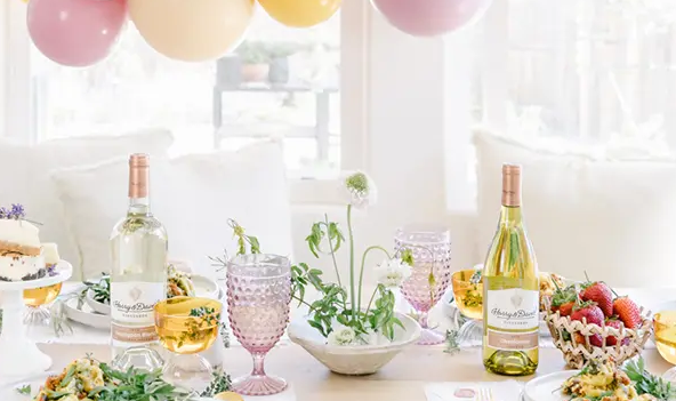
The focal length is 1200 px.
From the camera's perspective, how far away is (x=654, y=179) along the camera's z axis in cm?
282

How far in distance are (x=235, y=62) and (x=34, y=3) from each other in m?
0.79

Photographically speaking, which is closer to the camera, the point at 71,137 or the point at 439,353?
the point at 439,353

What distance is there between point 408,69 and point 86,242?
967 mm

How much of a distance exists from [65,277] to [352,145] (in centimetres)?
162

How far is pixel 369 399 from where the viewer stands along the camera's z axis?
1465 mm

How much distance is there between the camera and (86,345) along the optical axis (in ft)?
5.67

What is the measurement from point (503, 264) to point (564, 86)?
1749mm

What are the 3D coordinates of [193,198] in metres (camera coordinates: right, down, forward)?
(-0.32, 0.00, 2.64)

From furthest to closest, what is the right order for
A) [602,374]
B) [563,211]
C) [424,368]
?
[563,211], [424,368], [602,374]

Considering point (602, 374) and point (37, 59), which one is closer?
point (602, 374)

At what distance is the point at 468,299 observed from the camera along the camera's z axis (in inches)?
71.5

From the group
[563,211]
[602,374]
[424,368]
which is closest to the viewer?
[602,374]

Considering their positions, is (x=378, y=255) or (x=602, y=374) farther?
(x=378, y=255)

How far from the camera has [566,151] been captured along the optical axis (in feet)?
9.65

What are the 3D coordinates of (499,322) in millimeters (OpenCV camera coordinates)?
(213, 161, 1578)

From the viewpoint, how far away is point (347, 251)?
2.92 metres

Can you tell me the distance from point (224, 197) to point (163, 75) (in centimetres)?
69

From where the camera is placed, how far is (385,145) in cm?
313

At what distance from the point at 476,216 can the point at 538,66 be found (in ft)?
1.50

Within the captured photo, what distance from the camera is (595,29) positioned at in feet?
10.6

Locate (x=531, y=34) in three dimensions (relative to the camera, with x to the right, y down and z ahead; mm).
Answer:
(517, -441, 3230)

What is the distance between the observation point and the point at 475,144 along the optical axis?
304cm
